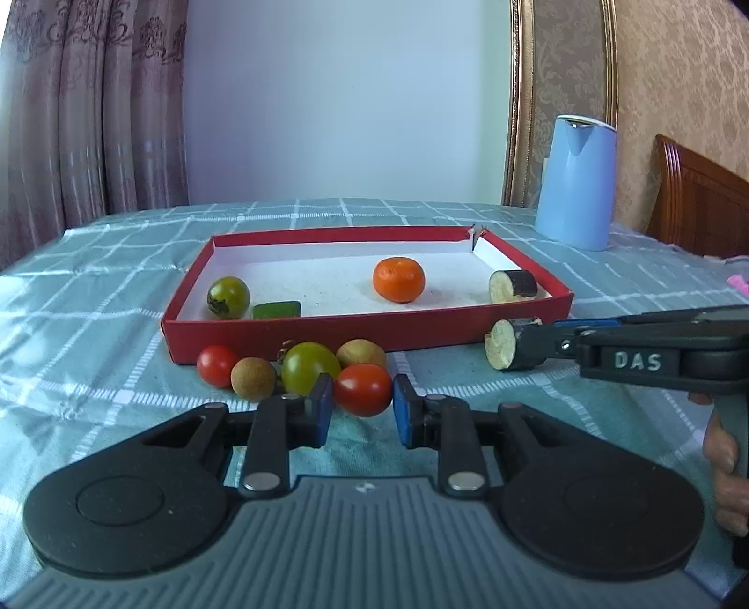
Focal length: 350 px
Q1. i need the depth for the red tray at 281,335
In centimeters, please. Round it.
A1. about 21 centimeters

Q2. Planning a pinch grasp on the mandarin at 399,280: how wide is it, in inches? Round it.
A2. about 2 inches

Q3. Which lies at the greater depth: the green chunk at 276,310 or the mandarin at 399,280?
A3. the mandarin

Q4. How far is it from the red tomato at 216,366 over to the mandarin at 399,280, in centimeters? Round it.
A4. about 16 centimeters

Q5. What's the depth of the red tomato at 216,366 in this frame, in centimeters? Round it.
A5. about 19 centimeters

